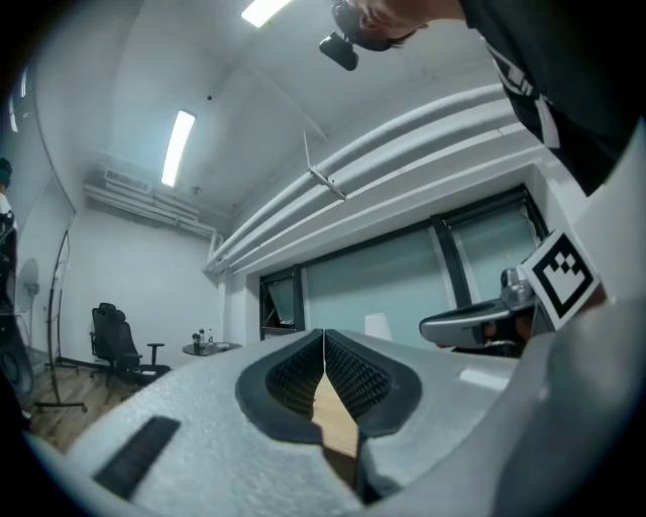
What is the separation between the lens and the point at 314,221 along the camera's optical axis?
1.509 meters

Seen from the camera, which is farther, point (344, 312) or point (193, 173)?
point (193, 173)

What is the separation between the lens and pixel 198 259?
266.0 cm

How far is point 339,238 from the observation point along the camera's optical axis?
4.674 feet

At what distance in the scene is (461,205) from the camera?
98.5 cm

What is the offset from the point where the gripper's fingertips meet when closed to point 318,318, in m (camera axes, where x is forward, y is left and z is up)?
(1.648, 0.074, -0.707)

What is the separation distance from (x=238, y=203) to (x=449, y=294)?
3580 millimetres

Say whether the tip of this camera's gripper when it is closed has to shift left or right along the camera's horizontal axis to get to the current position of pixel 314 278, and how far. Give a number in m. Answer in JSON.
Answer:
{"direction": "left", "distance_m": 0.129}

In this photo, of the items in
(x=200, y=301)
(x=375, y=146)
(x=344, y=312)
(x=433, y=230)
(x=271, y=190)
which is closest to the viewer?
(x=375, y=146)

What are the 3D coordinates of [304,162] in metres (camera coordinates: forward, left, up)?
(1.897, 0.269, 1.289)

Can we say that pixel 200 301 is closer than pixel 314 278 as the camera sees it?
No

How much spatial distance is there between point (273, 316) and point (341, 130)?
302.2 cm

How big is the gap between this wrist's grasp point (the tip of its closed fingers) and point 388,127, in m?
1.015

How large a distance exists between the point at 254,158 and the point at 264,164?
18.4 cm

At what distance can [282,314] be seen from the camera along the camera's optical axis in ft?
8.220

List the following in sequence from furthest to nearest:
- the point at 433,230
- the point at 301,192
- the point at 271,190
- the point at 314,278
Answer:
the point at 271,190 > the point at 314,278 > the point at 433,230 > the point at 301,192

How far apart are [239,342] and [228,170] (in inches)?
113.33

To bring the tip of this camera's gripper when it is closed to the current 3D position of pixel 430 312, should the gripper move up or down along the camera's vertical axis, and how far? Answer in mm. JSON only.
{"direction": "down", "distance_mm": 424}

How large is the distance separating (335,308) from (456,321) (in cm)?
163.2

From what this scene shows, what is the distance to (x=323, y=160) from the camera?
1.661 meters

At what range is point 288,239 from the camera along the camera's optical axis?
180.7 centimetres

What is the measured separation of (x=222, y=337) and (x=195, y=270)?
145.5 centimetres

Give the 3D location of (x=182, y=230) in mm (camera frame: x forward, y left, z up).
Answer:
(2489, 2963, 522)

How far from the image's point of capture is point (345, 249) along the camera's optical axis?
1669 mm

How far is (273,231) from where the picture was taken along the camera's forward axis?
1575 mm

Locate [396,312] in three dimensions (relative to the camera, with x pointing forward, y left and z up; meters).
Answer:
(1.256, -0.652, -0.515)

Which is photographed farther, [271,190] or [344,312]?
[271,190]
